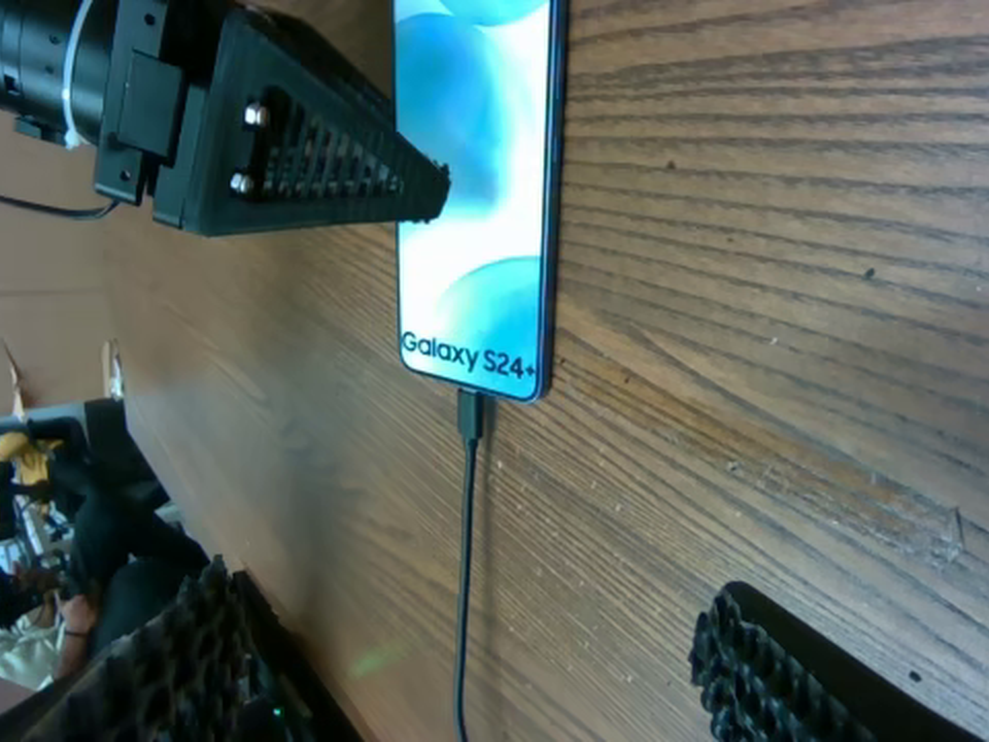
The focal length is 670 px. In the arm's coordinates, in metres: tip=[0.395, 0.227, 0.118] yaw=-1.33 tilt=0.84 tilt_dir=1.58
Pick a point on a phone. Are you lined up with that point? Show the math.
Phone: pixel (479, 48)
Spot straight below the gripper: (843, 419)
Gap right in the picture ≈ -0.136 m
Gap up in the picture ≈ 0.109 m
Picture right, in the arm's axes = (cos(yaw), sin(yaw)) = (cos(-1.33), sin(-1.33)) = (0.238, -0.971)
Picture up, in the arm's axes = (-sin(yaw), cos(yaw)) = (0.971, 0.238)
Move = gap right × picture right + gap up × picture up = -0.136 × (0.238, -0.971) + 0.109 × (0.971, 0.238) = (0.073, 0.158) m
Goal = tip + move = (0.395, 0.227) + (0.073, 0.158) = (0.468, 0.385) m
Length of the move = √(0.073² + 0.158²) = 0.174 m
Lined up (within 0.02 m)? 0.174 ≥ 0.02, so no
